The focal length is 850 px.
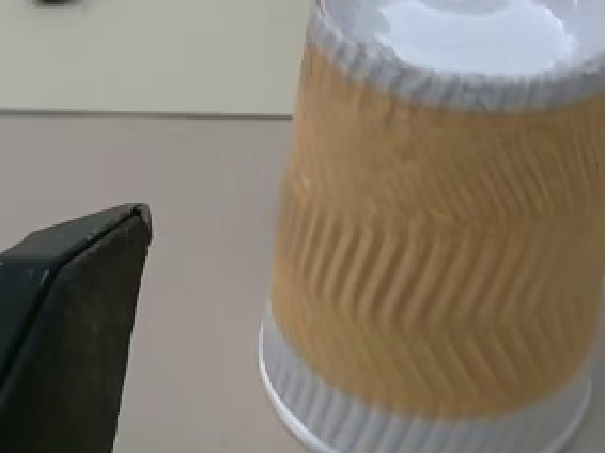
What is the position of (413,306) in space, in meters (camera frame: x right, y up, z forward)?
(0.019, -0.013, 0.142)

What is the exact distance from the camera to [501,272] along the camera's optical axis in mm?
138

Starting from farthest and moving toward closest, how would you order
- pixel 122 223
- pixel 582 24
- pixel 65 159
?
pixel 65 159 > pixel 582 24 > pixel 122 223

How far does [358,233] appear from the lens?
0.461 feet

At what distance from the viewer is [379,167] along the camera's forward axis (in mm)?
132

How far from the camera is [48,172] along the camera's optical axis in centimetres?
22.6

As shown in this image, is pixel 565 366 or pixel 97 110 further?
pixel 97 110

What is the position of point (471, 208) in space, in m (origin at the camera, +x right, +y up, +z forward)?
(0.026, 0.003, 0.131)

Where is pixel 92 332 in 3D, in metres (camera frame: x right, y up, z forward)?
(-0.020, -0.010, 0.083)

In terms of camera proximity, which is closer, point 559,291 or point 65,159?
point 559,291

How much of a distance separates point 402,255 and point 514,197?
0.020m

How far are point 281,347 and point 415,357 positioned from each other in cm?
3.2

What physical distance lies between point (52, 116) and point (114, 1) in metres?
0.081

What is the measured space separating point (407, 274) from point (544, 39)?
4.5 cm

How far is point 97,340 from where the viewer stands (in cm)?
8.4

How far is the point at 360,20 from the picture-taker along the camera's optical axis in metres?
0.135

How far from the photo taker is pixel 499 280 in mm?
138

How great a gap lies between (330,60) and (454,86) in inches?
0.85

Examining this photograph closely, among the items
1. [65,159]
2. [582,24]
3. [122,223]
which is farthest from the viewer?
[65,159]

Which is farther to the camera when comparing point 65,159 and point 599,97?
point 65,159

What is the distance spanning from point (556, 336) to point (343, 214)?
4.5cm

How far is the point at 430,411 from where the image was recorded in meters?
0.153

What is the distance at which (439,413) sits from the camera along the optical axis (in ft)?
0.502
